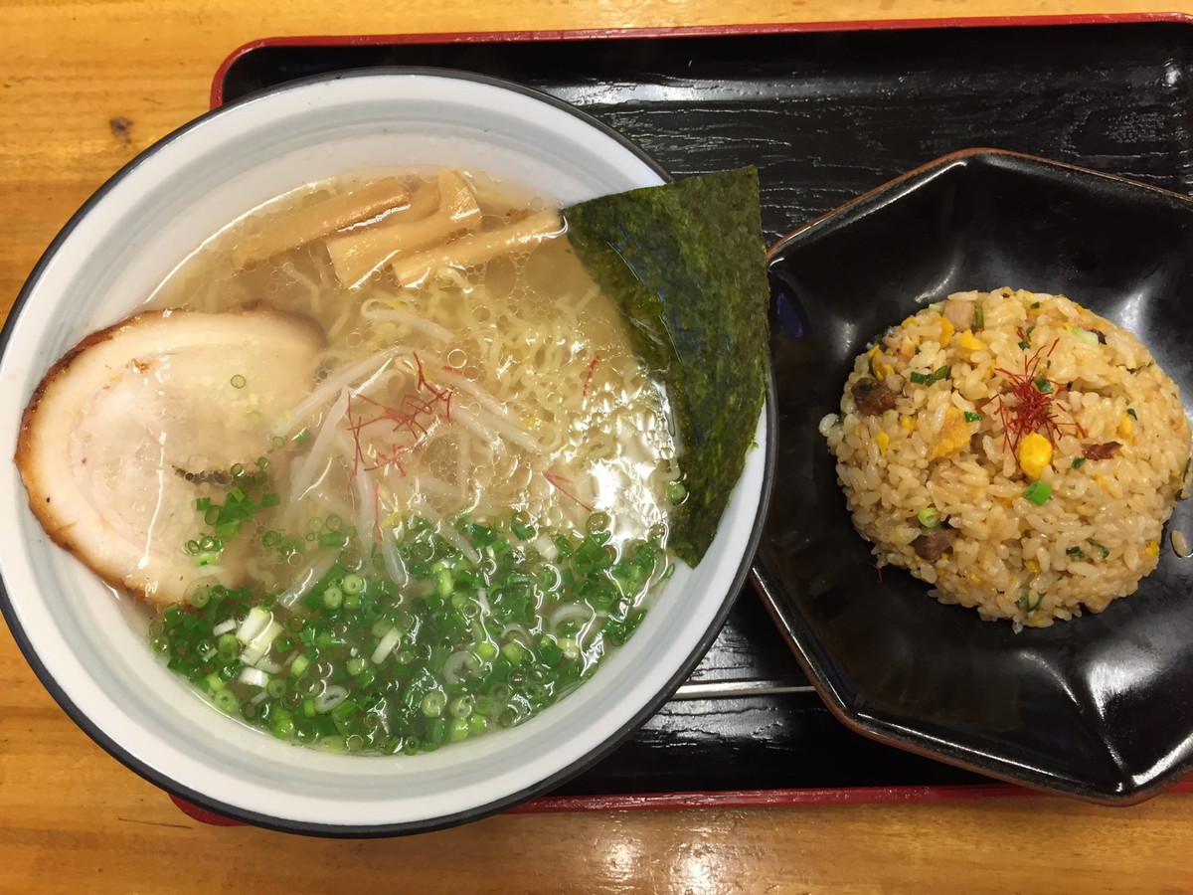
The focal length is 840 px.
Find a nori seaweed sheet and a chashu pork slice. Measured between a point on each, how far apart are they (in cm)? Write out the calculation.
Nori seaweed sheet: at (692, 321), depth ≈ 21.6 cm
Chashu pork slice: at (156, 437), depth ≈ 22.7 cm
Difference in the image plane ≈ 14.6 cm
Depth difference = 22.7 - 21.6 = 1.1 cm
Total distance = √(difference in the image plane² + depth difference²) = √(14.6² + 1.1²) = 14.6 cm
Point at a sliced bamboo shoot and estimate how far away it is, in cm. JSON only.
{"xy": [322, 220], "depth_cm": 23.6}
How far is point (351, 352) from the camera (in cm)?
23.8
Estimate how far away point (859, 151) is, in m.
0.28
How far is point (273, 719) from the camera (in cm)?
20.7
